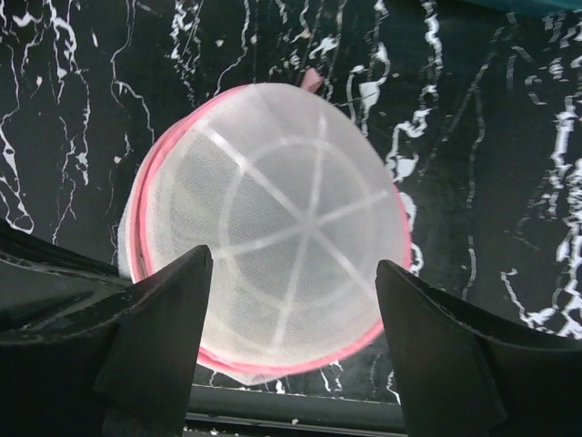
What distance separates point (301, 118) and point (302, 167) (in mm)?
26

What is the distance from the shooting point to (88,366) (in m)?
0.064

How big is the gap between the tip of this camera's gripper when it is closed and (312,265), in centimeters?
4.3

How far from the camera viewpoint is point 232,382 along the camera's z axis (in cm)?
31.3

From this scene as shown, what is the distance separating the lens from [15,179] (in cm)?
30.5

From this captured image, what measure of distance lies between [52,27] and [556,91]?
0.393 meters

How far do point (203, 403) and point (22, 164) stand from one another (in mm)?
264

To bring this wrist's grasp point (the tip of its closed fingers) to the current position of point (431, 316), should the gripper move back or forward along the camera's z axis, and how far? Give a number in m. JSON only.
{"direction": "back", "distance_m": 0.059}

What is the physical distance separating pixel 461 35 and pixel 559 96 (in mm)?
84

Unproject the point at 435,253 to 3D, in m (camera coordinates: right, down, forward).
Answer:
(0.111, 0.025, 0.281)

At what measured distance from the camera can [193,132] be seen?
17.4 centimetres

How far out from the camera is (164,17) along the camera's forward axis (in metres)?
0.275

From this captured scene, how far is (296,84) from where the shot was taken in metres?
0.273

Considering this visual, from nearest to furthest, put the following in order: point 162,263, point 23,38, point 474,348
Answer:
point 474,348 < point 162,263 < point 23,38

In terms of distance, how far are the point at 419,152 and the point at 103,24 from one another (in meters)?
0.269

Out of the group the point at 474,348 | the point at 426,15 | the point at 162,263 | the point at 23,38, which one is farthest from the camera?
the point at 23,38

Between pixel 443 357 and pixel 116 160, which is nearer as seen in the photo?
pixel 443 357

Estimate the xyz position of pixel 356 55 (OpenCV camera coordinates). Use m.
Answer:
(0.046, -0.125, 0.266)

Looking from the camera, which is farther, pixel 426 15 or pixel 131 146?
pixel 131 146

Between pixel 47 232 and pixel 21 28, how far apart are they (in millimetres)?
167

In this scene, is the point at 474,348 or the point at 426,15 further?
the point at 426,15

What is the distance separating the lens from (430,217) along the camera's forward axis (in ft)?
0.912

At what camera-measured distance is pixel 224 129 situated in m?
0.177

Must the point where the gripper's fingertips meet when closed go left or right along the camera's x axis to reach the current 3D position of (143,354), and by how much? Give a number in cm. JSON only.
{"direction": "left", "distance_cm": 3.6}

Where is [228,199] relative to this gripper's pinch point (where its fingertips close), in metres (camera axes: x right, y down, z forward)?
(-0.031, -0.031, 0.030)

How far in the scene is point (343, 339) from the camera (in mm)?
195

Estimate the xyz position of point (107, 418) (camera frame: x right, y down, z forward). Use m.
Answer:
(-0.039, 0.041, 0.073)
